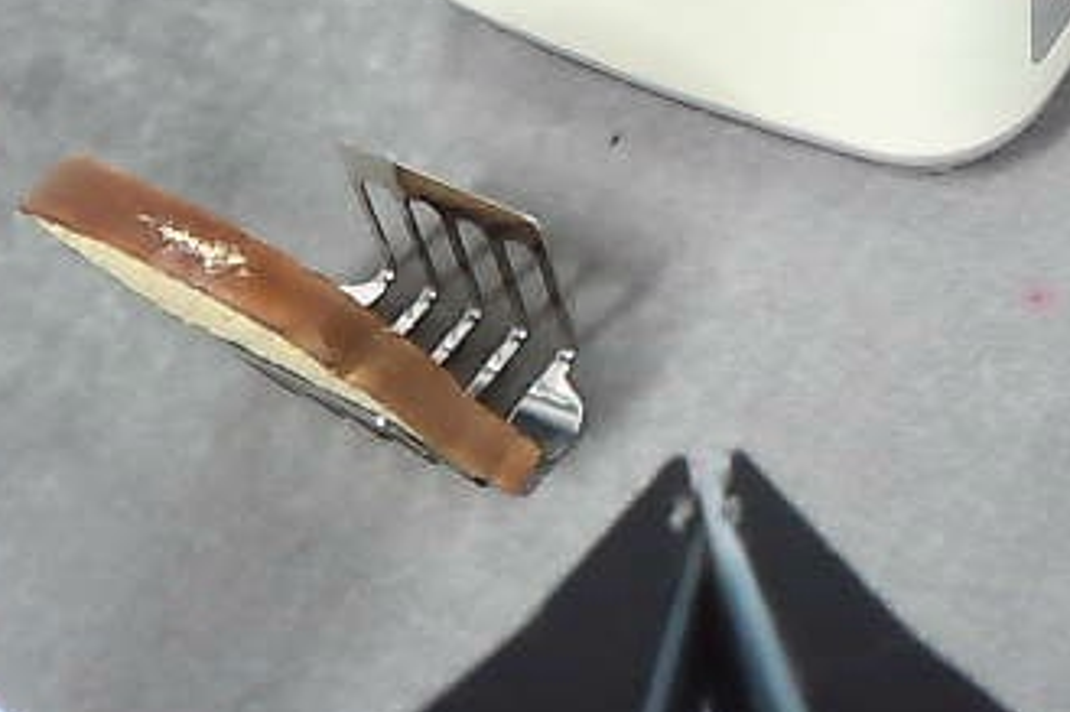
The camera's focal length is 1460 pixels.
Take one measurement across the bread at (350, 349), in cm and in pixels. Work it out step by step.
Physical size ≈ 16.2 cm
Edges: (41, 182), (539, 451)
Size in pixels = √((539 − 41)² + (451 − 182)²) = 566 px
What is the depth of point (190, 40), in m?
0.592
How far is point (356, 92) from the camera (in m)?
0.560
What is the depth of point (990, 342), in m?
0.452
